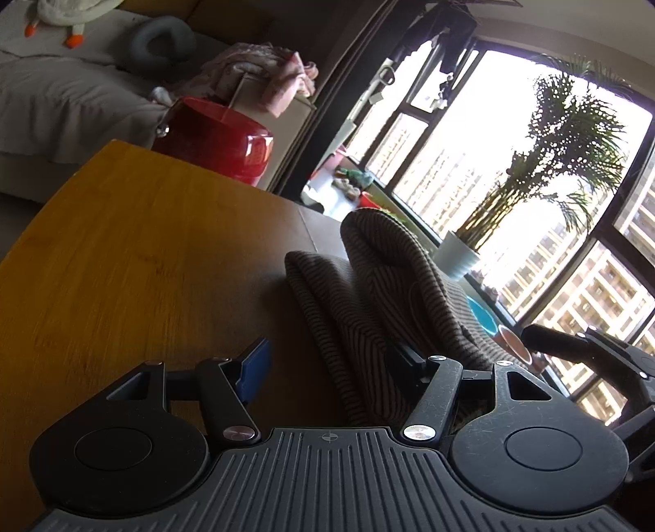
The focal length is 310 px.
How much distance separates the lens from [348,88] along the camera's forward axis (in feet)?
4.163

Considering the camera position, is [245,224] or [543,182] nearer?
[245,224]

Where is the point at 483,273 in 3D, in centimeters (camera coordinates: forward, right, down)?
(218.6, 121.3, 1.8)

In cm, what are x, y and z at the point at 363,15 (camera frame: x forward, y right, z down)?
(83.6, 12.9, -94.6)

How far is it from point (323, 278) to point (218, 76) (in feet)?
2.756

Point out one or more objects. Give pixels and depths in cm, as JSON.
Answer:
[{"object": "potted palm", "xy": [462, 254], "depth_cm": 188.3}, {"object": "garment", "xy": [368, 295], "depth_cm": 21.7}]

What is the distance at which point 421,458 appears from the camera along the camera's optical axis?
5.3cm

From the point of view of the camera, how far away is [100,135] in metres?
0.609

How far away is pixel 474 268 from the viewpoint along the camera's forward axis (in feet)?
7.297

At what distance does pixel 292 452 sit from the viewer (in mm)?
57

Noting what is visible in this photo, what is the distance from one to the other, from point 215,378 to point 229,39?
164.5 centimetres

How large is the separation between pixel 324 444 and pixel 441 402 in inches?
1.35

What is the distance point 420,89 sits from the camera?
119.75 inches

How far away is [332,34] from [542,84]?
5.884ft

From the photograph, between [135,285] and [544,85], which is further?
[544,85]

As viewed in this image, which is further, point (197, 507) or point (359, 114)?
point (359, 114)

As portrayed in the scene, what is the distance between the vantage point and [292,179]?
148.3cm

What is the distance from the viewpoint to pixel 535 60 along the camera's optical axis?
1.826 metres
